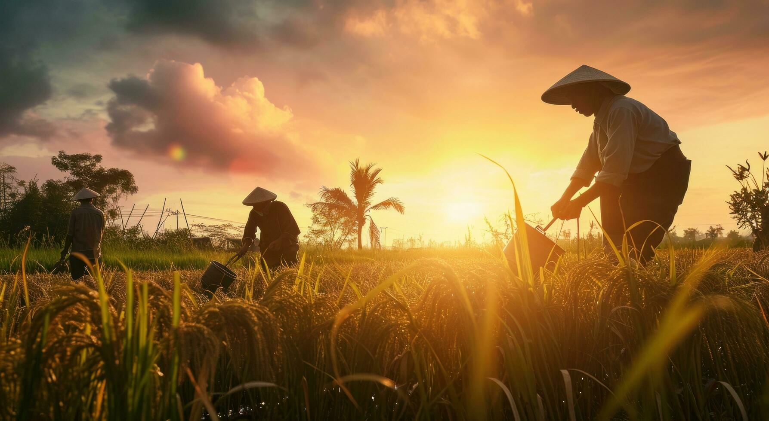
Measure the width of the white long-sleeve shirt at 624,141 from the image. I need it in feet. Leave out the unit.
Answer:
1.7
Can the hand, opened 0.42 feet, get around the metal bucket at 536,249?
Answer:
no
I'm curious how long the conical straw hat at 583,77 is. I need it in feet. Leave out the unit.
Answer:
1.4
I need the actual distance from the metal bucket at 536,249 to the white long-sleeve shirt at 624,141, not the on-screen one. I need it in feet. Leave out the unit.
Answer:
2.2
